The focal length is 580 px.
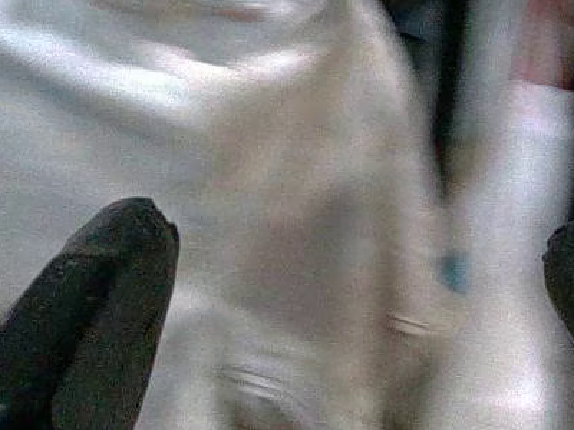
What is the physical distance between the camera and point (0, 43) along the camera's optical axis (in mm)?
193

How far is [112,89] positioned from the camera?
20.1cm

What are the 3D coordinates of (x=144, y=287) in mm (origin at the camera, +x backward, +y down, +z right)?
(-85, 10, -20)

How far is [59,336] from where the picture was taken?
6.6 centimetres

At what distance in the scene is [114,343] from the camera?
7.5cm

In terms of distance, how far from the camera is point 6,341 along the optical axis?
0.216 ft

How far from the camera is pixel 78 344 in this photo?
0.066 meters

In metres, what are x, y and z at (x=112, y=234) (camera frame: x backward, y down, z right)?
(-0.082, 0.003, -0.024)

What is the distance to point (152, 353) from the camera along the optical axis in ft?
0.312

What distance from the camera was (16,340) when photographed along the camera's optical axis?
66 millimetres

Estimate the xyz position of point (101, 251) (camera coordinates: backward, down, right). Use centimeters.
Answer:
(-7.8, 0.5, -2.4)

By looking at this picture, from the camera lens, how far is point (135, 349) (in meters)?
0.084
